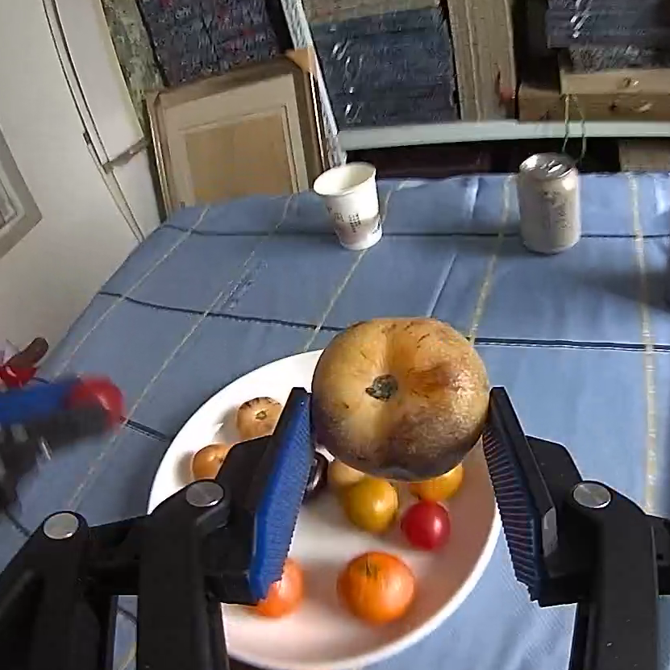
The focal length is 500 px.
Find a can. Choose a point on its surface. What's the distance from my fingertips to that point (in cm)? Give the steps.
Where the fingertips would meet: at (405, 412), depth ≈ 12.9 cm
Can: at (547, 178), depth ≈ 46.2 cm
Ahead = object depth − fingertip depth = 46.2 − 12.9 = 33.3 cm
Right of the fingertips ≈ 14.1 cm
Down from the fingertips ≈ -13.1 cm
Straight-line distance = √(ahead² + right² + down²) = √(33.3² + 14.1² + (-13.1)²) = 38.5 cm
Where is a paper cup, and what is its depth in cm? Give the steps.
Pixel: (350, 197)
Edges: (342, 165), (352, 249)
Size in pixels = √((352 − 342)² + (249 − 165)²) = 85 px
Physical size ≈ 10.2 cm
Distance = focal length × physical size / size in pixels = 500 × 10.2 / 85 = 60.0 cm
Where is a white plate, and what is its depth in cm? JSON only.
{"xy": [318, 637], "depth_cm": 24.1}
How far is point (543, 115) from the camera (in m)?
1.265
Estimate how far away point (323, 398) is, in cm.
11.6
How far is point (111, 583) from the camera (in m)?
0.062
